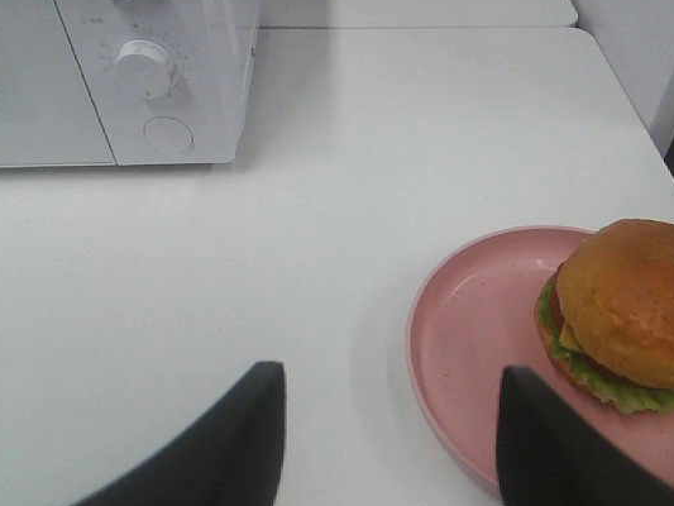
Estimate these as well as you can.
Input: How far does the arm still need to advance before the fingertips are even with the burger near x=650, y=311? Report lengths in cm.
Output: 19.3
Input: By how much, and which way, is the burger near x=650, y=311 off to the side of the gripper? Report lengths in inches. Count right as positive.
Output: 5.3
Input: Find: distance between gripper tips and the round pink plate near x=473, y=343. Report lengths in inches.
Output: 11.5
